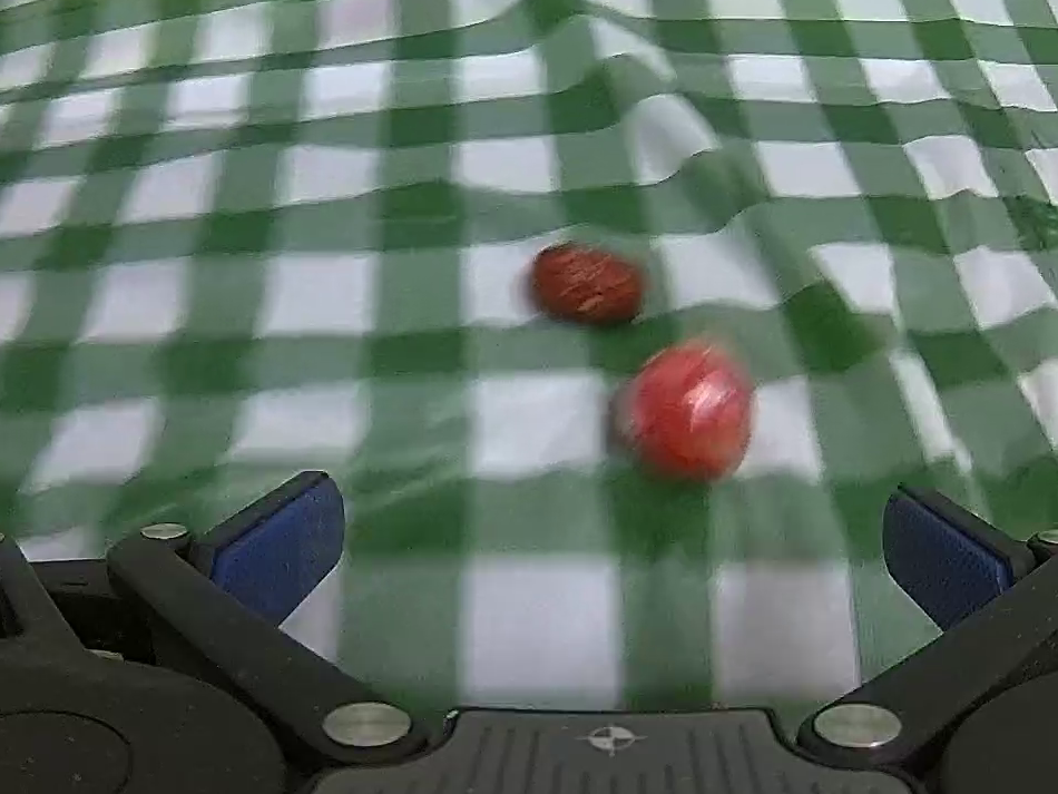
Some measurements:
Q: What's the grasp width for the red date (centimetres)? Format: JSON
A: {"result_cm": 2.3}
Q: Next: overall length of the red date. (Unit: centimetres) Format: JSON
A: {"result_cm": 3.4}
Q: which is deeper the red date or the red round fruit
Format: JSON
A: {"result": "red date"}
